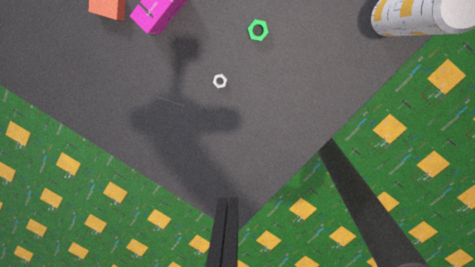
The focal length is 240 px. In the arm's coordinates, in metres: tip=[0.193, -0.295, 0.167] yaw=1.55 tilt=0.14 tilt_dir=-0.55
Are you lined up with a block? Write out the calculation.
Block: at (108, 8)
Spot straight below the gripper: (247, 104)
Offset right in the picture ≈ -0.194 m
Offset up in the picture ≈ 0.147 m
Picture right, in the arm's axes = (cos(yaw), sin(yaw)) = (cos(1.55), sin(1.55)) = (0.021, 1.000)
Picture up, in the arm's axes = (-sin(yaw), cos(yaw)) = (-1.000, 0.021)
Move = offset right × picture right + offset up × picture up = -0.194 × (0.021, 1.000) + 0.147 × (-1.000, 0.021) = (-0.151, -0.191) m
New position = tip + move = (0.193, -0.295) + (-0.151, -0.191) = (0.042, -0.486) m
Length of the move = √((-0.151)² + (-0.191)²) = 0.243 m
Lined up (within 0.02 m)? 0.243 ≥ 0.02, so no
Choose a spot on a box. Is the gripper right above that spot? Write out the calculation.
Box: at (156, 14)
Spot straight below the gripper: (247, 104)
Offset right in the picture ≈ -0.117 m
Offset up in the picture ≈ 0.134 m
Picture right, in the arm's axes = (cos(yaw), sin(yaw)) = (cos(1.55), sin(1.55)) = (0.021, 1.000)
Picture up, in the arm's axes = (-sin(yaw), cos(yaw)) = (-1.000, 0.021)
Move = offset right × picture right + offset up × picture up = -0.117 × (0.021, 1.000) + 0.134 × (-1.000, 0.021) = (-0.136, -0.114) m
New position = tip + move = (0.193, -0.295) + (-0.136, -0.114) = (0.057, -0.409) m
Length of the move = √((-0.136)² + (-0.114)²) = 0.177 m
Lined up (within 0.02 m)? 0.177 ≥ 0.02, so no
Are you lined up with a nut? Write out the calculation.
Nut: at (216, 82)
Spot straight below the gripper: (247, 104)
Offset right in the picture ≈ -0.048 m
Offset up in the picture ≈ 0.038 m
Picture right, in the arm's axes = (cos(yaw), sin(yaw)) = (cos(1.55), sin(1.55)) = (0.021, 1.000)
Picture up, in the arm's axes = (-sin(yaw), cos(yaw)) = (-1.000, 0.021)
Move = offset right × picture right + offset up × picture up = -0.048 × (0.021, 1.000) + 0.038 × (-1.000, 0.021) = (-0.039, -0.047) m
New position = tip + move = (0.193, -0.295) + (-0.039, -0.047) = (0.154, -0.342) m
Length of the move = √((-0.039)² + (-0.047)²) = 0.061 m
Lined up (within 0.02 m)? 0.061 ≥ 0.02, so no
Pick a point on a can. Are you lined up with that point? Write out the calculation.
Can: at (423, 17)
Spot straight below the gripper: (247, 104)
Offset right in the picture ≈ 0.176 m
Offset up in the picture ≈ 0.115 m
Picture right, in the arm's axes = (cos(yaw), sin(yaw)) = (cos(1.55), sin(1.55)) = (0.021, 1.000)
Picture up, in the arm's axes = (-sin(yaw), cos(yaw)) = (-1.000, 0.021)
Move = offset right × picture right + offset up × picture up = 0.176 × (0.021, 1.000) + 0.115 × (-1.000, 0.021) = (-0.111, 0.178) m
New position = tip + move = (0.193, -0.295) + (-0.111, 0.178) = (0.082, -0.117) m
Length of the move = √((-0.111)² + 0.178²) = 0.210 m
Lined up (within 0.02 m)? 0.210 ≥ 0.02, so no
